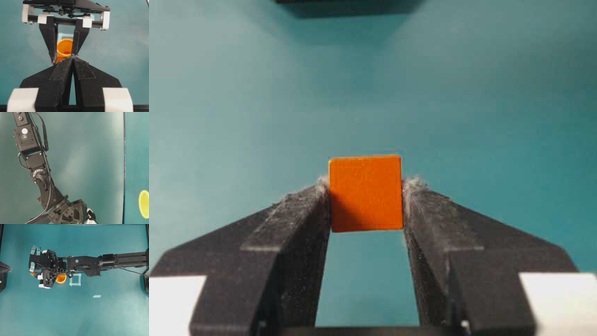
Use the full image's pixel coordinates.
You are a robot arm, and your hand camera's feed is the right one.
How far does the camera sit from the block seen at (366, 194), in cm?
15.3
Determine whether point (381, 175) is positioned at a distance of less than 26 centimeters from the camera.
yes
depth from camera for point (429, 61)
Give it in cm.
31.1
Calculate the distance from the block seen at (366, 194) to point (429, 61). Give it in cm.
18.4
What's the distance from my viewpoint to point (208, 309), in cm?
7.4
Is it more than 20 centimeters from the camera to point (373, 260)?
yes
